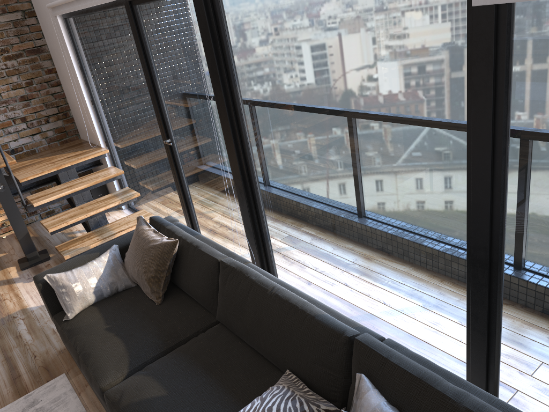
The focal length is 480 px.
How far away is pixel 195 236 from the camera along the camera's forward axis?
10.1 ft

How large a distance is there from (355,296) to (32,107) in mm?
4295

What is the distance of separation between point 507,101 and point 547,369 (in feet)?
3.42

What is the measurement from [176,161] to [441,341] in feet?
7.95

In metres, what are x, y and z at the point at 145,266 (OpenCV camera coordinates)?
(-0.78, 0.32, 2.86)

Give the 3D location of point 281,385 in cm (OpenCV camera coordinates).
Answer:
(3, 70, 194)

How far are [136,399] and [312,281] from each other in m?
1.21

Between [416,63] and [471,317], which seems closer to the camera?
[416,63]

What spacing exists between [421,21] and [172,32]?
1880 mm

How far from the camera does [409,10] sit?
1.67 meters

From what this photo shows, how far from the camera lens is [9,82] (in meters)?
4.97

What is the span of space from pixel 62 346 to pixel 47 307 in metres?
0.44

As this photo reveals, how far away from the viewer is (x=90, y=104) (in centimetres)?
485

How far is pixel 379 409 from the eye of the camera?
157 cm

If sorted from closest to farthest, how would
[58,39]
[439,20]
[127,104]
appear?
[439,20]
[127,104]
[58,39]

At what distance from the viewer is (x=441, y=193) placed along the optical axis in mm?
1874

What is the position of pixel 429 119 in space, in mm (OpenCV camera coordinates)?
(582, -350, 1781)

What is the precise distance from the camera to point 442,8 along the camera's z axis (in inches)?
61.8

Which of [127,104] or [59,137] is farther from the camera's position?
[59,137]

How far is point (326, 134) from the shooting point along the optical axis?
2.27m

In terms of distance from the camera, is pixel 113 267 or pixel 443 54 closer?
pixel 443 54

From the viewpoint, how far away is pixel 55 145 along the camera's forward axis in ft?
17.7

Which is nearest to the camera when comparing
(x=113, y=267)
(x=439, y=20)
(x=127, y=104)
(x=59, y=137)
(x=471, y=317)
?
(x=439, y=20)
